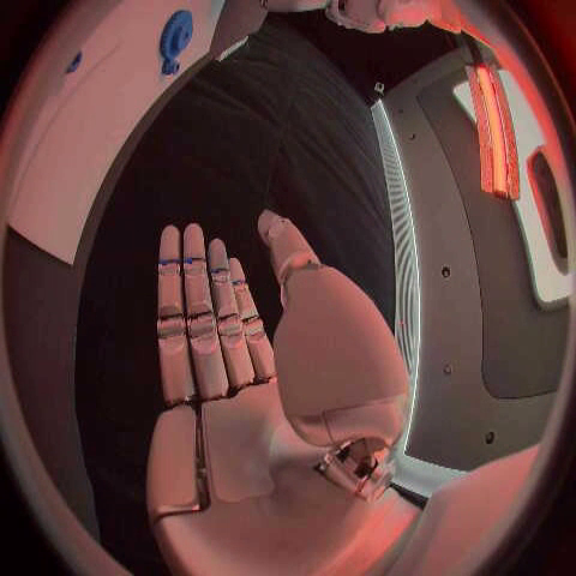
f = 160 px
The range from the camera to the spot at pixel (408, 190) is 1.377 meters.
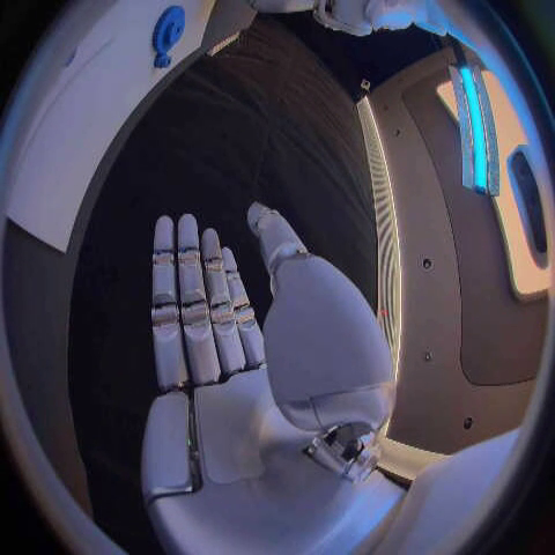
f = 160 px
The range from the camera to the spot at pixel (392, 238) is 1.297 meters.
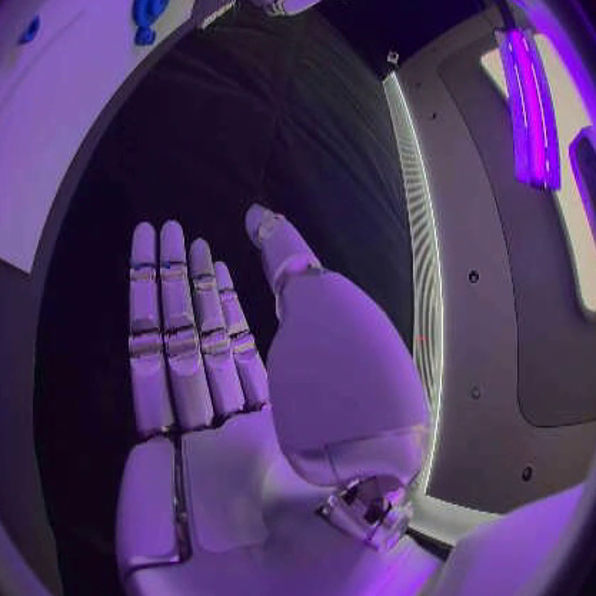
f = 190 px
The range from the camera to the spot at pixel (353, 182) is 1.033 meters.
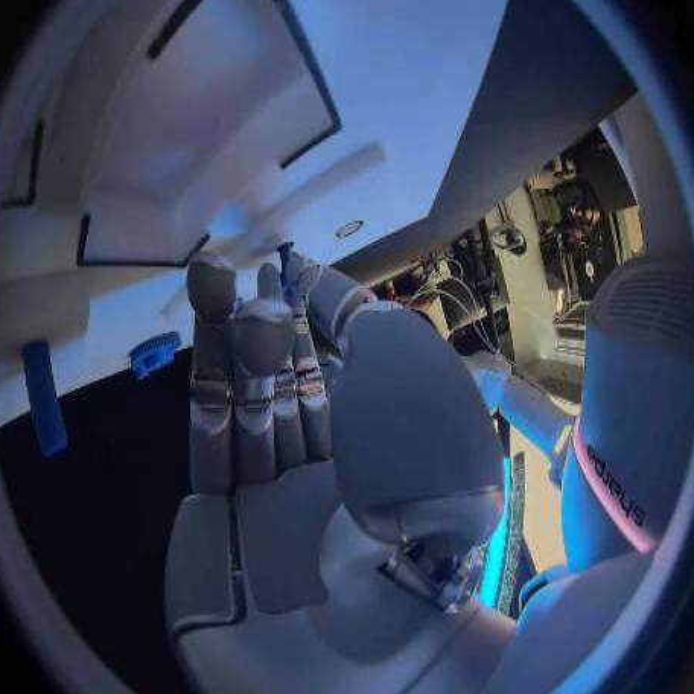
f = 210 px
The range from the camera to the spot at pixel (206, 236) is 0.058 meters.
